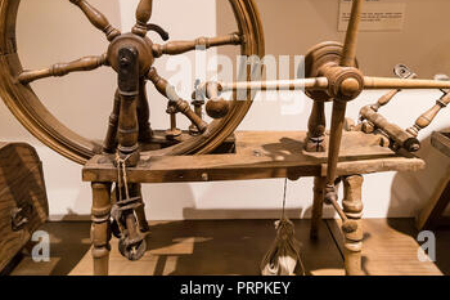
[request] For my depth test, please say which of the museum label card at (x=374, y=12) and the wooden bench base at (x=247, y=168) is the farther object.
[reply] The museum label card.
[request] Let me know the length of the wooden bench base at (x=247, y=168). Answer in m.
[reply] 0.580 metres.
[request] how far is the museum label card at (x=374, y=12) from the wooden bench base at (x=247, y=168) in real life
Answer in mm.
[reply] 523 millimetres.
